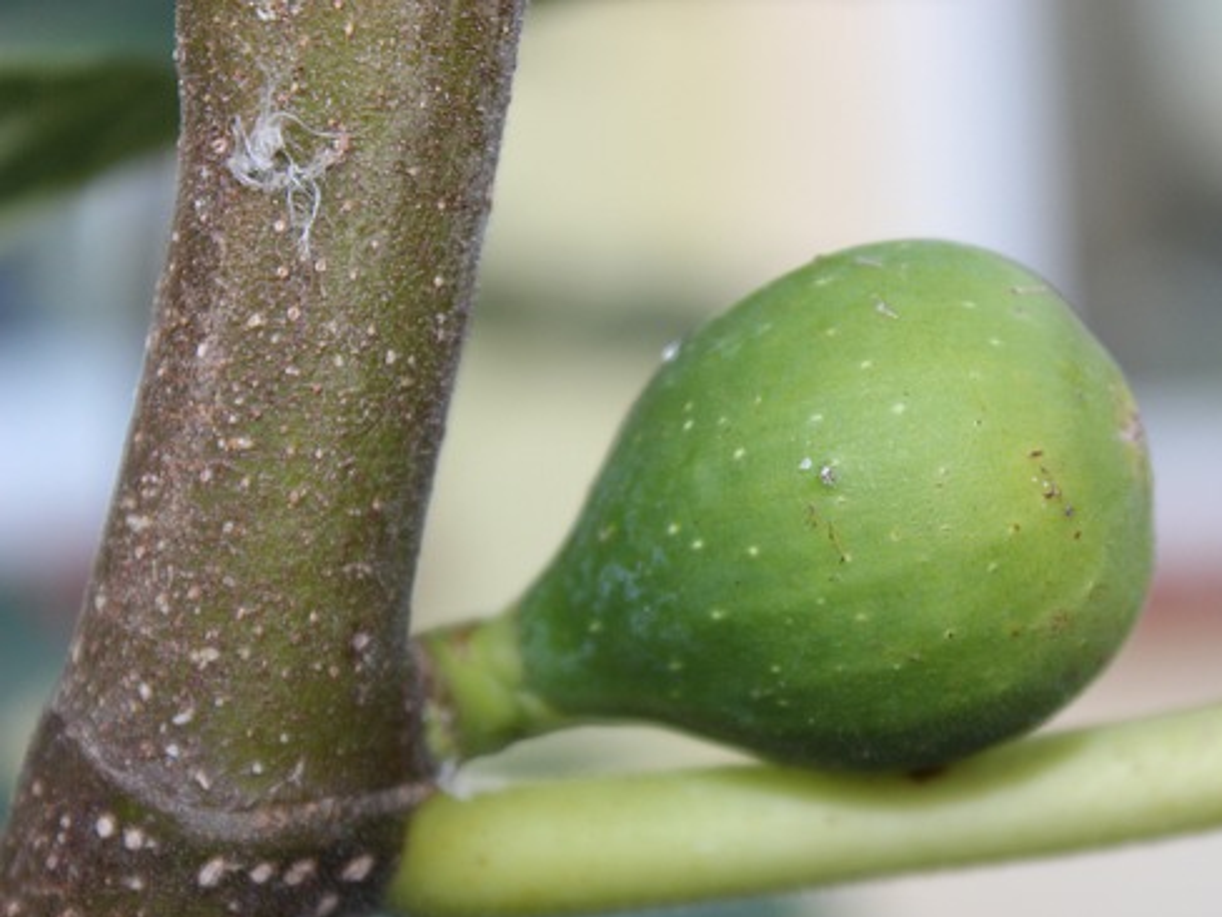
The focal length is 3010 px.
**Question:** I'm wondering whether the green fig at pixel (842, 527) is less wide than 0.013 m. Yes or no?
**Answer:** no

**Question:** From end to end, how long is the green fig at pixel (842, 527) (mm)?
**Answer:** 36

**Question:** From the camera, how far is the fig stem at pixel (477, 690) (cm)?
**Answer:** 15.4

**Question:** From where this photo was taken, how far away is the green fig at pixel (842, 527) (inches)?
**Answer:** 5.7

